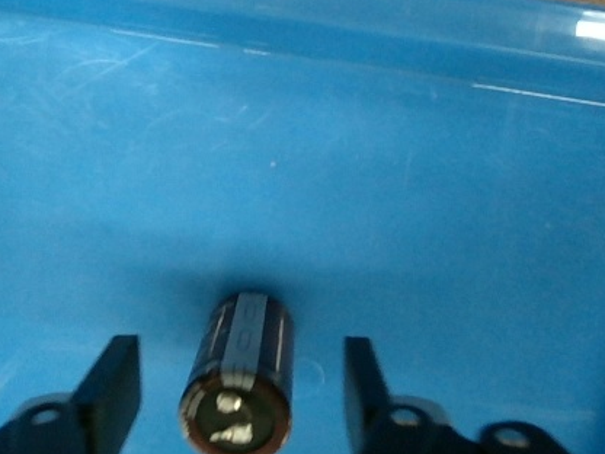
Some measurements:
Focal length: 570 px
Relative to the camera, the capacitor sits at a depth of 14.5 cm.
